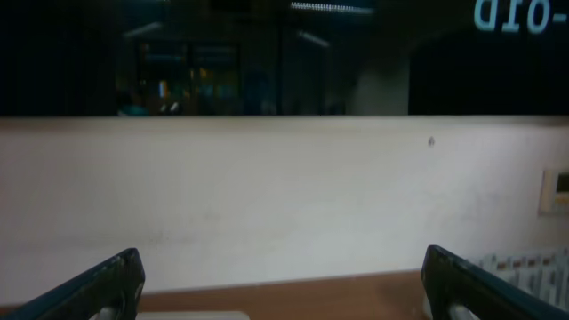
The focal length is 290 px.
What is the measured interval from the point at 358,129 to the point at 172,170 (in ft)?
1.38

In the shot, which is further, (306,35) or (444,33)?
(444,33)

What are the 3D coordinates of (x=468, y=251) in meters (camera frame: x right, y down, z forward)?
(0.489, 0.242, 0.765)

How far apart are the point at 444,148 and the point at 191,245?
2.120 ft

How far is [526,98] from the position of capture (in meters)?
0.73

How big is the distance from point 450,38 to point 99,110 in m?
0.79

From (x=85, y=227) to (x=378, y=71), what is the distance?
71.9cm

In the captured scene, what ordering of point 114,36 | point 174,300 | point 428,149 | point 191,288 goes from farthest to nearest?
1. point 428,149
2. point 191,288
3. point 174,300
4. point 114,36

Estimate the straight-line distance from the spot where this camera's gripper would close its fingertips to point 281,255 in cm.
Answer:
61.5

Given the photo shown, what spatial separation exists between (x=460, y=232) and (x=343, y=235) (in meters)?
0.33

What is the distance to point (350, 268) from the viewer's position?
71.5cm

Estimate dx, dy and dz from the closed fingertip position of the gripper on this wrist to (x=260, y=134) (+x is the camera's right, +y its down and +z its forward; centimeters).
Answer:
(-5.2, -9.0, 53.6)

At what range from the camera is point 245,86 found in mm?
612

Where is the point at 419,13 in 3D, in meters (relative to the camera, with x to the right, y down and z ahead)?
(0.305, -0.335, 0.653)

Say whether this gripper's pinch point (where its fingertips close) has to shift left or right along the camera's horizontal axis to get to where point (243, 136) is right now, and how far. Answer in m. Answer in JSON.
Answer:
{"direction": "left", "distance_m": 0.090}

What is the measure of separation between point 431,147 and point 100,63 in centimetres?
74.9

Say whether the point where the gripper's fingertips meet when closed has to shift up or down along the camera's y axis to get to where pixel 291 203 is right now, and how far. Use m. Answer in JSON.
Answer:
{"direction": "down", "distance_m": 0.064}

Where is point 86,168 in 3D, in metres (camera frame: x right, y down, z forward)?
(-0.405, 0.016, 0.583)

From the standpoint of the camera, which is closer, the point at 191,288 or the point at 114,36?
the point at 114,36

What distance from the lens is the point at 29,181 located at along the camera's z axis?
570mm

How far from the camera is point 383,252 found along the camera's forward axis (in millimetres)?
723

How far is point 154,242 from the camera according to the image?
2.059 feet

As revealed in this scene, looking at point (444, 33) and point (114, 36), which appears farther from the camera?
point (444, 33)

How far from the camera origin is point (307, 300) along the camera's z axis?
2.015 feet

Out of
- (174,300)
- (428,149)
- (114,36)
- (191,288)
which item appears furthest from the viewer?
(428,149)

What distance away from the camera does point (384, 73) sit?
658 millimetres

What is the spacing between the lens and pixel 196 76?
1.945ft
